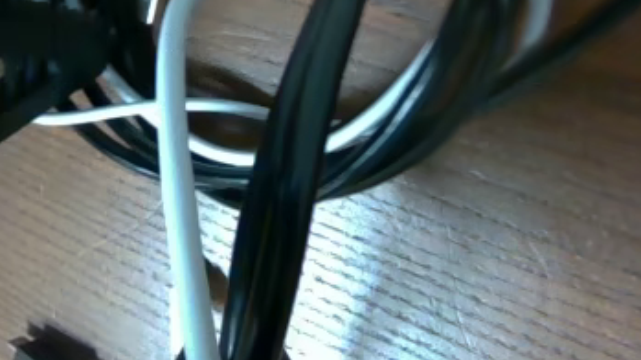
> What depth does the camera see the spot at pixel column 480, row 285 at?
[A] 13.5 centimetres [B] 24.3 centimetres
A
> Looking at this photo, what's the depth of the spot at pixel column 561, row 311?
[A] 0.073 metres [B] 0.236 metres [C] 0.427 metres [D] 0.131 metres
D
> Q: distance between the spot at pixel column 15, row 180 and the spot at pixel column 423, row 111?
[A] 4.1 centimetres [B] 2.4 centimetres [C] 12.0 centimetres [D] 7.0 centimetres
C
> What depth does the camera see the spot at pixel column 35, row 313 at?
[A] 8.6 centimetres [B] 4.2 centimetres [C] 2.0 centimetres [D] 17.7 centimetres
D
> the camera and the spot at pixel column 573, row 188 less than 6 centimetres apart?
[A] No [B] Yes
A
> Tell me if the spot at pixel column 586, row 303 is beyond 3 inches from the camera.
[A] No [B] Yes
B
